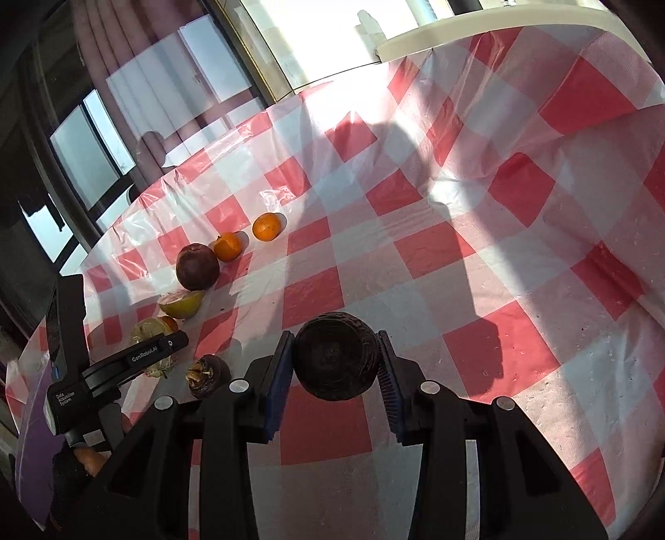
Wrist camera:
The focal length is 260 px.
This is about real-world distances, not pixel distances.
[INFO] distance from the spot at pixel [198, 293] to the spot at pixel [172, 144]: 0.520 m
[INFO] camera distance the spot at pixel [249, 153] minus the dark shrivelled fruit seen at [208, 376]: 0.147 m
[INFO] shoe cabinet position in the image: No shoe cabinet visible
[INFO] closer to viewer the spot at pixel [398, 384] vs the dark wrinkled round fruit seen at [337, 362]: The spot at pixel [398, 384]
